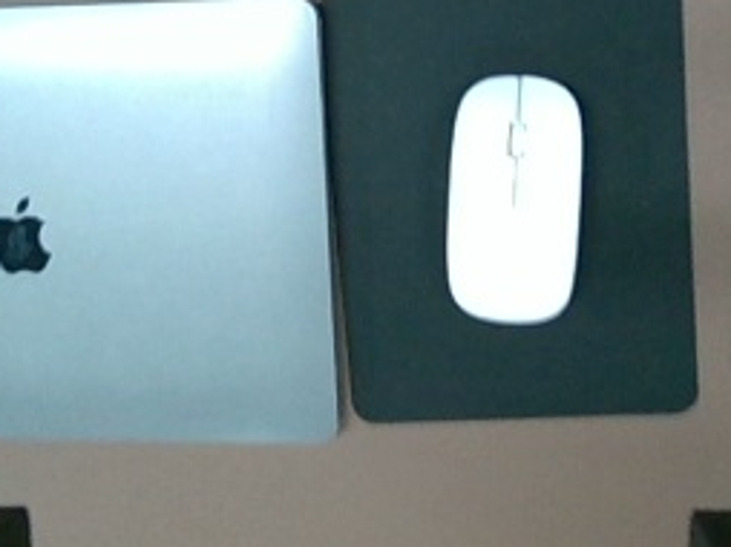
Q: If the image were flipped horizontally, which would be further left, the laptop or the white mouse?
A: the white mouse
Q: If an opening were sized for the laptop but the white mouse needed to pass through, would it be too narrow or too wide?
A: too wide
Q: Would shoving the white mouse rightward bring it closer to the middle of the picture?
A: no
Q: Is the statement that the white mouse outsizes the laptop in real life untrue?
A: yes
